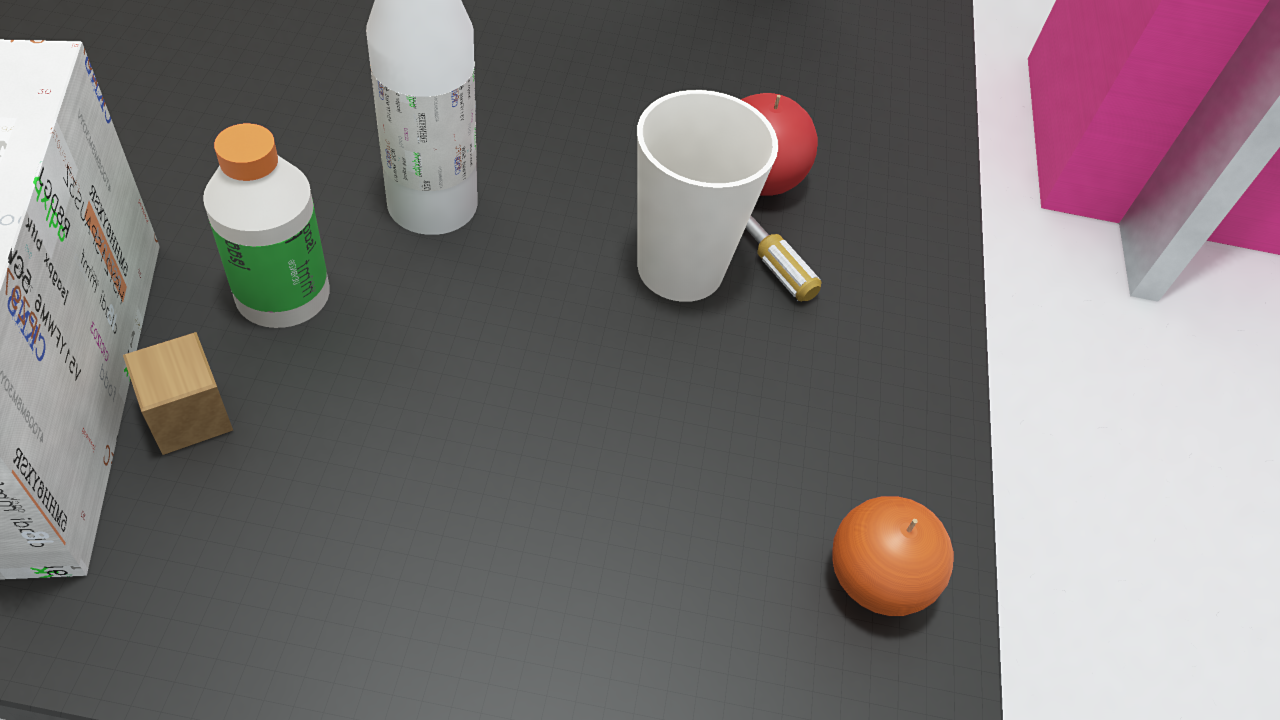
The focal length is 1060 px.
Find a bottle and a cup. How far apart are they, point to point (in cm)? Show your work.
Bottle: at (265, 230), depth ≈ 57.2 cm
Cup: at (691, 211), depth ≈ 60.5 cm
Offset across the image ≈ 23.3 cm
Depth offset = 60.5 − 57.2 = 3.3 cm
Total distance = √(offset across the image² + depth offset²) = √(23.3² + 3.3²) = 23.5 cm
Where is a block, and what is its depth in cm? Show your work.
Location: (177, 393)
Opposite edges: (160, 343), (195, 443)
Size in the image = √((195 − 160)² + (443 − 343)²) = 106 px
Actual size ≈ 5.7 cm
Depth = focal length × actual size ÷ size in the image = 1060 × 5.7 ÷ 106 = 57.0 cm
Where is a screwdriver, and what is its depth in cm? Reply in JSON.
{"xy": [785, 263], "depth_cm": 68.8}
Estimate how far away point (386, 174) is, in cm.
67.0
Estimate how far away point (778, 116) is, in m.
0.704
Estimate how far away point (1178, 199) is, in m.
1.477
